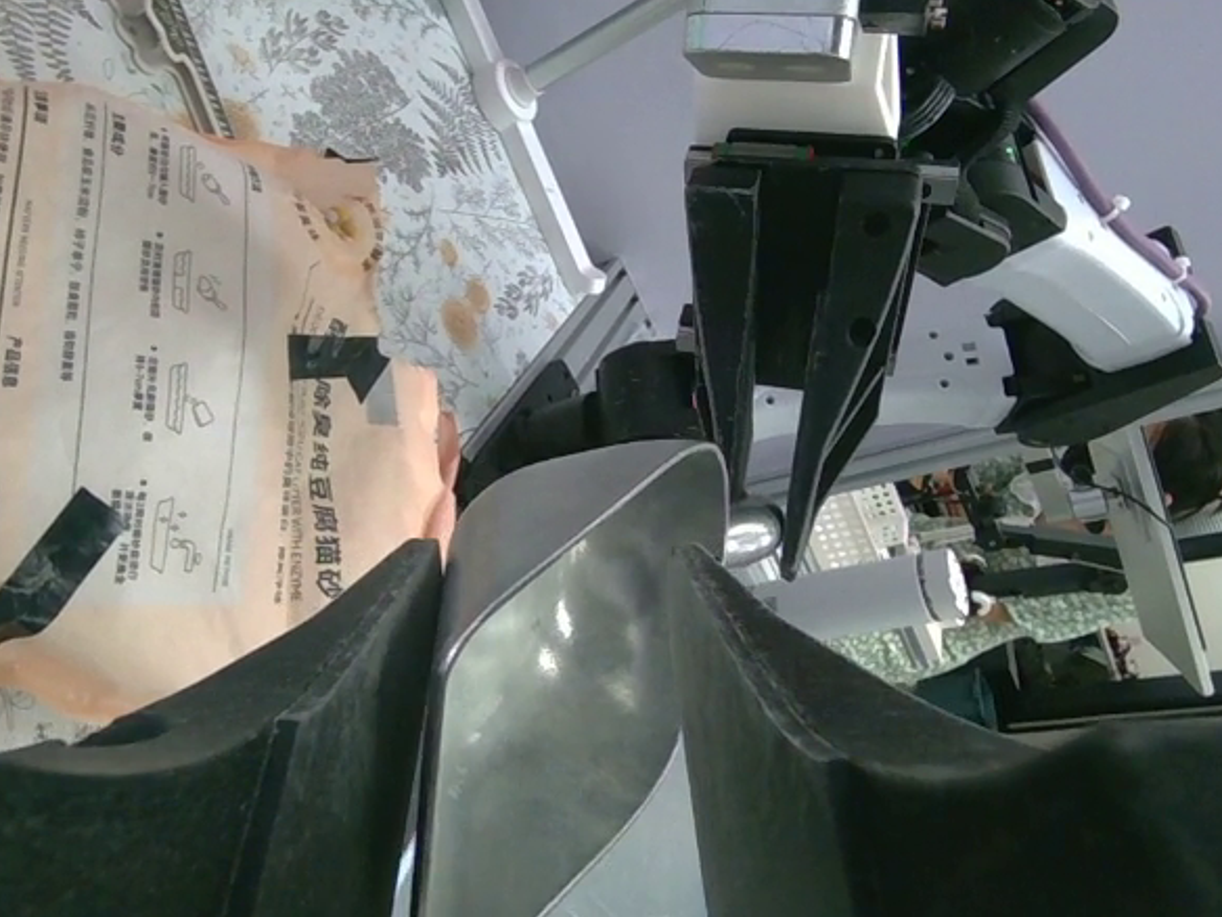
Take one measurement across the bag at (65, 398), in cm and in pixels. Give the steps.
Real span ≈ 21.2 cm
Endpoints: (65, 84), (65, 712)
Span in pixels = 712 − 84 = 628 px
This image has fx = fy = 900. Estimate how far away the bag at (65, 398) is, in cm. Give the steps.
Depth = focal length × real span / span in pixels = 900 × 21.2 / 628 = 30.4 cm
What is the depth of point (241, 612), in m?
0.32
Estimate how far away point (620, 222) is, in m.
0.90
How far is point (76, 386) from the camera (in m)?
0.28
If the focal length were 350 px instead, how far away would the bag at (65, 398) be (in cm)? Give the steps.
Depth = focal length × real span / span in pixels = 350 × 21.2 / 628 = 11.8 cm
